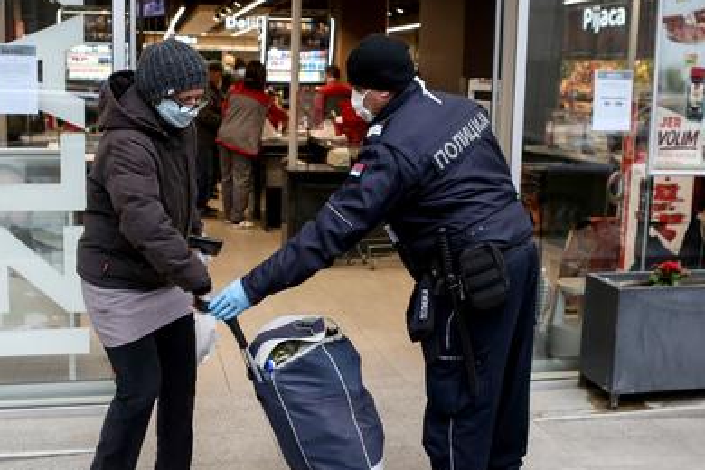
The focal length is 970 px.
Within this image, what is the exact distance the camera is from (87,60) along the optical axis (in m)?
4.43

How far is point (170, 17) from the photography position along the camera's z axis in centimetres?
2077

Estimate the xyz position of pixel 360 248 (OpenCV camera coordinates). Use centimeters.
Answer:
(7, 12, 857)

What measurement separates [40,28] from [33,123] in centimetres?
44

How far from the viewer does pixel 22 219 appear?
14.7 ft

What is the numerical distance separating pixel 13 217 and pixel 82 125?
546mm

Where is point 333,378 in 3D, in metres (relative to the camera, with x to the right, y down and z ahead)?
(-0.06, 0.48, 3.19)

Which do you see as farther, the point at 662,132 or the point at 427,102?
the point at 662,132

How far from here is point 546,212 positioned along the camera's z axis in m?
5.46

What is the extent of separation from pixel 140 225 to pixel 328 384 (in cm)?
80

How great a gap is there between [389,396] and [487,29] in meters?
4.76

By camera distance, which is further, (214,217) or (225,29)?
(225,29)

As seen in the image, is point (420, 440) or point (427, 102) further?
point (420, 440)

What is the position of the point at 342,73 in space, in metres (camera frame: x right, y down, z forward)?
(-0.15, -2.40, 14.44)

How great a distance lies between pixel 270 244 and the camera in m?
9.29

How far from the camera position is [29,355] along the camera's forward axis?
4.57 m

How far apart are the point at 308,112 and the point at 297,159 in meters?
3.29

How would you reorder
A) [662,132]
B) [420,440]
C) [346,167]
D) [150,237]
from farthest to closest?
[346,167], [662,132], [420,440], [150,237]

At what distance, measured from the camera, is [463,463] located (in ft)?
10.8

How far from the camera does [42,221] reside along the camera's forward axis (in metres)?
4.51

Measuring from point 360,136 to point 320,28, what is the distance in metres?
4.88

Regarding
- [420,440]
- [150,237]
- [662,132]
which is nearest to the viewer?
[150,237]

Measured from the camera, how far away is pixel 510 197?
336cm
